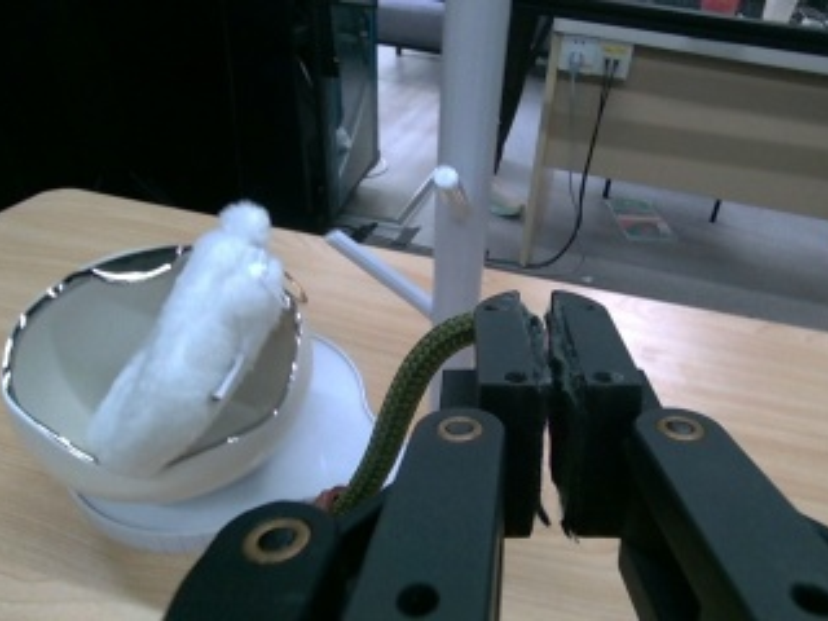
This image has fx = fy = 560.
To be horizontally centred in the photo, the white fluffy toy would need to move right.
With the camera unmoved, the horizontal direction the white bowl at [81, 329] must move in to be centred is right.
